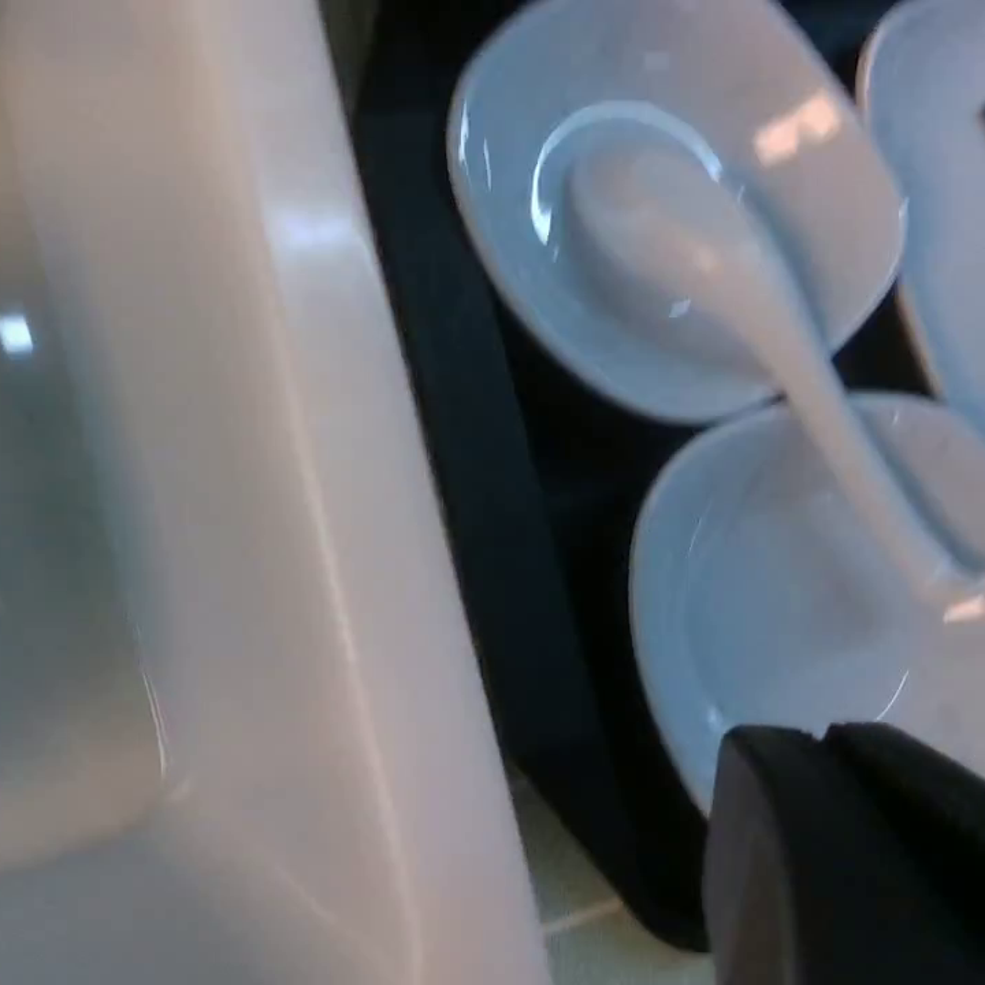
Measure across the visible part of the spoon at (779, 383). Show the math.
Physical size ≈ 16.7 cm
Opposite edges: (604, 144), (954, 620)
Apparent size = √((954 − 604)² + (620 − 144)²) = 591 px
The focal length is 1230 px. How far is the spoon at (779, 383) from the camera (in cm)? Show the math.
Distance from the camera = focal length × physical size ÷ apparent size = 1230 × 16.7 ÷ 591 = 34.8 cm
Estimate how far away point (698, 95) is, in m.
0.35
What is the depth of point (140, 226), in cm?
21.7
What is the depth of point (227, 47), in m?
0.18
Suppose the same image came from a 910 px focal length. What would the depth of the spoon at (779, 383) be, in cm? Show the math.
Distance from the camera = focal length × physical size ÷ apparent size = 910 × 16.7 ÷ 591 = 25.7 cm
